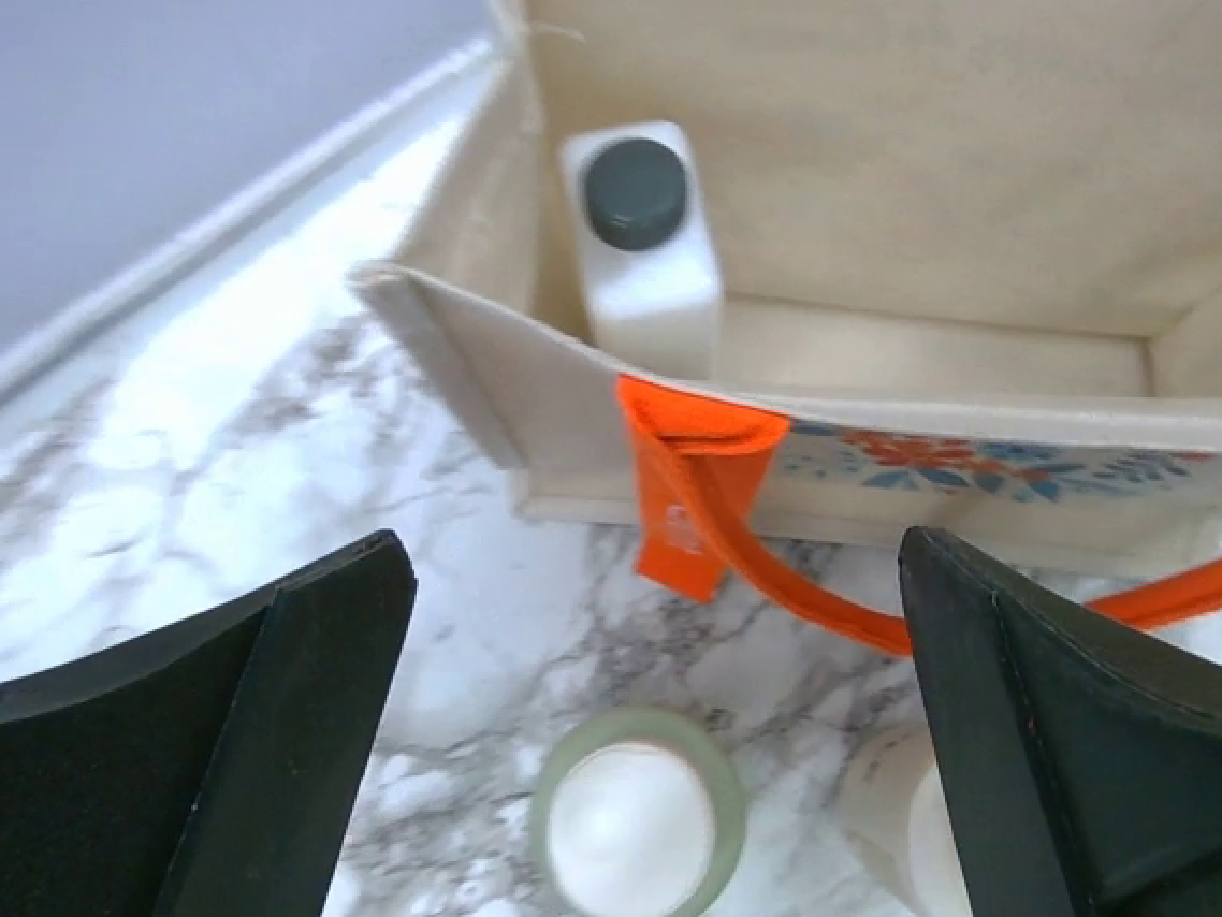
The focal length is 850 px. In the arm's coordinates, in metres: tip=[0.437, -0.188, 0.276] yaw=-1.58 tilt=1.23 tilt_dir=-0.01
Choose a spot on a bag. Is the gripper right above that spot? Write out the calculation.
Bag: at (1038, 172)
Going straight down, the gripper lands at: (666, 679)
Error right in the picture ≈ 0.148 m
Error up in the picture ≈ 0.182 m
Picture right, in the arm's axes = (cos(yaw), sin(yaw)) = (cos(-1.58), sin(-1.58)) = (-0.009, -1.000)
Picture up, in the arm's axes = (-sin(yaw), cos(yaw)) = (1.000, -0.009)
Move = error right × picture right + error up × picture up = 0.148 × (-0.009, -1.000) + 0.182 × (1.000, -0.009) = (0.181, -0.150) m
New position = tip + move = (0.437, -0.188) + (0.181, -0.150) = (0.618, -0.338) m
Length of the move = √(0.181² + (-0.150)²) = 0.235 m
Lined up (within 0.02 m)? 0.235 ≥ 0.02, so no
